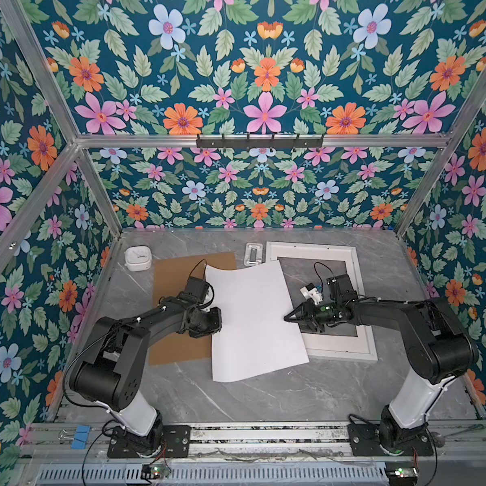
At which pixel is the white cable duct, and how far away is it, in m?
(370, 473), 0.711 m
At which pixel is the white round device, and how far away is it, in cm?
(137, 258), 109.4 cm
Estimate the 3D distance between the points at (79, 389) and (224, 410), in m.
0.447
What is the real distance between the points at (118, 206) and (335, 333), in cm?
92.9
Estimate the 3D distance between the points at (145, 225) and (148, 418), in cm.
80.0
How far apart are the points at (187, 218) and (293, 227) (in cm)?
44.2
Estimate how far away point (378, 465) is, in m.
0.719
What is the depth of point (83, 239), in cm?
103.4
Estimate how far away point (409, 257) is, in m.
1.195
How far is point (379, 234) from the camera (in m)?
1.224
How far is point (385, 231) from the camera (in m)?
1.232
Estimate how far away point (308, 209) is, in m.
1.183
